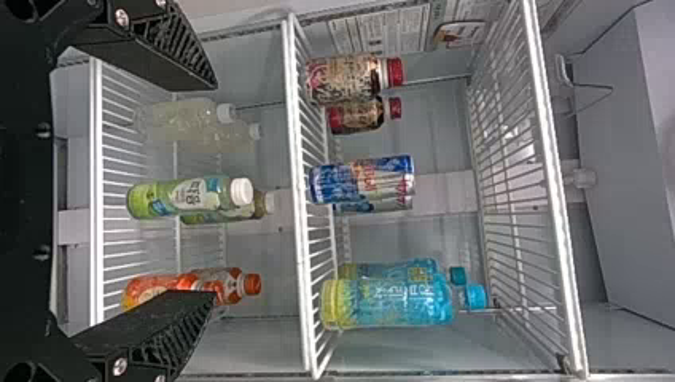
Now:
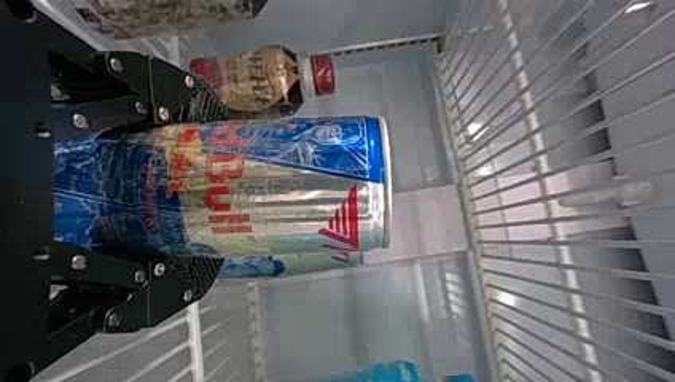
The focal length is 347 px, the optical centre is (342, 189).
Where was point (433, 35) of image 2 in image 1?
[464, 74]
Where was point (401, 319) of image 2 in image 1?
[433, 249]
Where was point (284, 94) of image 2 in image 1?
[374, 120]
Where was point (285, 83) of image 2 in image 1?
[376, 115]
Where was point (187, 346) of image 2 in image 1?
[329, 238]
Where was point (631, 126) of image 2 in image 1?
[589, 138]
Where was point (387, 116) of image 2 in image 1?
[432, 124]
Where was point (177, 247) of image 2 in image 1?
[354, 189]
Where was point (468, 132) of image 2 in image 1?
[483, 136]
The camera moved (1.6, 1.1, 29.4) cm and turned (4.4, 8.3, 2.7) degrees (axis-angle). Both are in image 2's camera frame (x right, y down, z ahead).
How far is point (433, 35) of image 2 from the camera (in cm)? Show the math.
Same point in image 1: (464, 74)
Lens distortion: small
Without the rotation = (464, 74) rotated by (-4.4, -8.3, -2.7) degrees = (403, 102)
Parallax in y = 102 - 35 = 67 px
Pixels from centre = 102 - 189 = -87 px
Depth = (focal length * move down - pixels from centre * move ahead) / parallax = (347 * 1.1 - (-87) * 29.4) / 67 = (381.7 - (-2557.8)) / 67 = 2939.5 / 67 = 43.9 cm
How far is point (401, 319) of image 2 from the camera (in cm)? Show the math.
Same point in image 1: (433, 249)
Lens distortion: small
Without the rotation = (433, 249) rotated by (-4.4, -8.3, -2.7) degrees = (385, 272)
Parallax in y = 272 - 319 = -47 px
Pixels from centre = 272 - 189 = 83 px
Depth = (focal length * move down - pixels from centre * move ahead) / parallax = (347 * 1.1 - 83 * 29.4) / (-47) = (381.7 - 2440.2) / (-47) = -2058.5 / (-47) = 43.8 cm
